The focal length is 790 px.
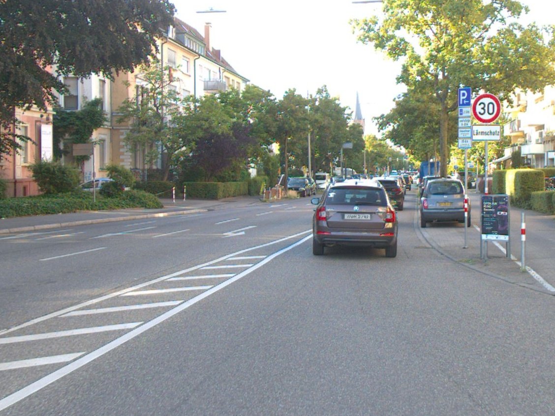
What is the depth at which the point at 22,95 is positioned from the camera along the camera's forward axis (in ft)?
88.0

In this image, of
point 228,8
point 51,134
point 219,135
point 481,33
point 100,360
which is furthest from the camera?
point 219,135

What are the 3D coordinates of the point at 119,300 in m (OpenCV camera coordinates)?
(-1.98, 1.11, 10.32)

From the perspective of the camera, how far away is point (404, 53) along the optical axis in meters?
32.9

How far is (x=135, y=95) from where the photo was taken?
184 feet

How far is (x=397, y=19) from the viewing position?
3355cm

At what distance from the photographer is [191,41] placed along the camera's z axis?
7659 cm

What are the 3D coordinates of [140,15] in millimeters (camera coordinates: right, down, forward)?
(-5263, -7105, 31192)

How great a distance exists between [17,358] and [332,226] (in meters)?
8.87

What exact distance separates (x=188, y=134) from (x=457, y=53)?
28273mm

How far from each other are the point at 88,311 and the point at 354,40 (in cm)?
2566

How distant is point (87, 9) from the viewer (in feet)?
82.9

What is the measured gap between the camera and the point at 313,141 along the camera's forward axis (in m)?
76.0

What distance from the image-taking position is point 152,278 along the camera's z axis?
41.0ft

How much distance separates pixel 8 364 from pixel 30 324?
1676 mm

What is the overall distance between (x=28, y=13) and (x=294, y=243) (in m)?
16.8

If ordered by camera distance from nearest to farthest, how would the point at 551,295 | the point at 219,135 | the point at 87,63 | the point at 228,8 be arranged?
the point at 551,295 → the point at 87,63 → the point at 228,8 → the point at 219,135

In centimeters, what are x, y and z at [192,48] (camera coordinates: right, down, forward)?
(-811, -1457, 7677)

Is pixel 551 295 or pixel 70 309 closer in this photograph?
pixel 70 309

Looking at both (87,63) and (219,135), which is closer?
(87,63)

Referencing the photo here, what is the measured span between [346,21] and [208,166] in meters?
21.5

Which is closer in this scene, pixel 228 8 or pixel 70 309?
pixel 70 309

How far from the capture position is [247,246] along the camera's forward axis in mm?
18141
